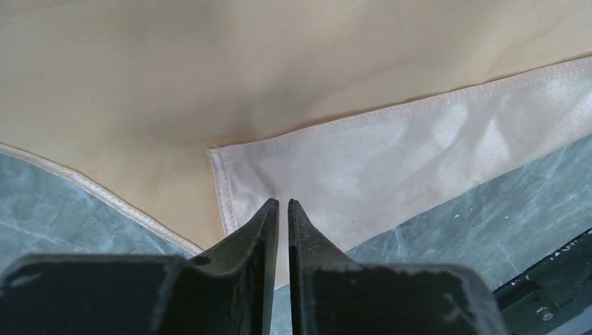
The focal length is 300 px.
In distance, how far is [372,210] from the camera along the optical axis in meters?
0.189

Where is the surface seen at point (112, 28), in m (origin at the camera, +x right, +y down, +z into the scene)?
(-0.073, -0.056, 0.118)

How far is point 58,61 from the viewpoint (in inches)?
4.75

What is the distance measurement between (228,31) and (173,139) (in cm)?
5.7

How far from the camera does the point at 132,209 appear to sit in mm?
161

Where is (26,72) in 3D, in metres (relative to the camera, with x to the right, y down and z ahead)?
(-0.109, -0.039, 0.121)

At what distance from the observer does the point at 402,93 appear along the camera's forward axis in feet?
0.508

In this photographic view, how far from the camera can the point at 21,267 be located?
0.034 meters

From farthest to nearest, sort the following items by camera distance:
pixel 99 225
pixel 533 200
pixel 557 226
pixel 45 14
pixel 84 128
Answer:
1. pixel 557 226
2. pixel 533 200
3. pixel 99 225
4. pixel 84 128
5. pixel 45 14

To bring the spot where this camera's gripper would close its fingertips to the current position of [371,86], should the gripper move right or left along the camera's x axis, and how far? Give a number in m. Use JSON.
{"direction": "right", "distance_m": 0.044}

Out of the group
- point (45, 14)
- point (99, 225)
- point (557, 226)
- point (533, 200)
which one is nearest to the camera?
point (45, 14)

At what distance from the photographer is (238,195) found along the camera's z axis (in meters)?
0.168

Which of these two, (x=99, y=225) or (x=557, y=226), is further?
(x=557, y=226)

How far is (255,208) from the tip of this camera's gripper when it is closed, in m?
0.030

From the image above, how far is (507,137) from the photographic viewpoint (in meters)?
0.181

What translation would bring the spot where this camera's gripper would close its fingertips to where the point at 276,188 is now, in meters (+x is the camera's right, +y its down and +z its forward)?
(-0.005, -0.007, 0.021)

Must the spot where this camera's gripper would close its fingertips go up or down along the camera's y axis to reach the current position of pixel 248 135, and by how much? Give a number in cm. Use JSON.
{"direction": "up", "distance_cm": 3.4}

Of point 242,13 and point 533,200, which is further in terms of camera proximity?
point 533,200

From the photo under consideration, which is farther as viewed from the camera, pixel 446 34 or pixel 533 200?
pixel 533 200

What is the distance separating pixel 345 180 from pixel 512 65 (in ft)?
0.352

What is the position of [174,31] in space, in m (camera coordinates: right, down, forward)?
(-0.050, -0.057, 0.123)

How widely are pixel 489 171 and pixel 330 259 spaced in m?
0.164

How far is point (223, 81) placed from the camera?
0.447 ft

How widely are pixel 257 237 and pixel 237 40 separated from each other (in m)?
0.085

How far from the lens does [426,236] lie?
21.6cm

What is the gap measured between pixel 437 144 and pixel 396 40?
2.63 inches

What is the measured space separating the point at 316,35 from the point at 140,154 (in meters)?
0.101
